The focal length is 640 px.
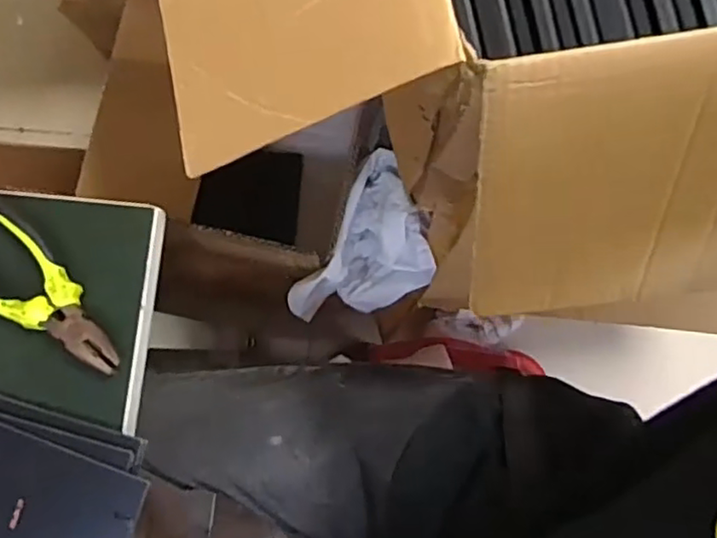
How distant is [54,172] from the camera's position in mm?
1394

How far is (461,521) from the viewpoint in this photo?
46.4 centimetres

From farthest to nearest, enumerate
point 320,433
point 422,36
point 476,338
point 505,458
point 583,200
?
point 476,338, point 320,433, point 505,458, point 583,200, point 422,36

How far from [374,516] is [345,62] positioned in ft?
1.218

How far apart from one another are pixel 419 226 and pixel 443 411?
21.9 cm

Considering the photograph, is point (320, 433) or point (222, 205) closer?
point (320, 433)

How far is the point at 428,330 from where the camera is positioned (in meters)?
1.137

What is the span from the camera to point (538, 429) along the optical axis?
0.486 metres

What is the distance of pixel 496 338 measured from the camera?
1108mm

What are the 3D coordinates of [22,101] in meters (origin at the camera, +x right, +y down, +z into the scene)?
(-0.743, -0.370, 1.340)

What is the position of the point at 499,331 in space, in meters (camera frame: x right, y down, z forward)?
(0.235, 0.106, 1.106)

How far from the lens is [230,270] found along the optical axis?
87.9cm

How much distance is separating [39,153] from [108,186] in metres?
0.706

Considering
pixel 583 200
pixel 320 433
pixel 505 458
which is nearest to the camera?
pixel 583 200

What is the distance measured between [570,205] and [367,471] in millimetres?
279

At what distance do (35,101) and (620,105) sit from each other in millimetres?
1346

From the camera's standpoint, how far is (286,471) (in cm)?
55.9

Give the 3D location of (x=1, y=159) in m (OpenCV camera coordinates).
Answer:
(-0.770, -0.237, 1.300)

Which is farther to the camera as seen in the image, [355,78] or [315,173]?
[315,173]

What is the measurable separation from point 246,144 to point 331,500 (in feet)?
1.057

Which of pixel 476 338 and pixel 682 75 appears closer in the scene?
pixel 682 75

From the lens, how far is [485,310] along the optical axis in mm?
442

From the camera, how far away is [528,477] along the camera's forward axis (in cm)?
45.9
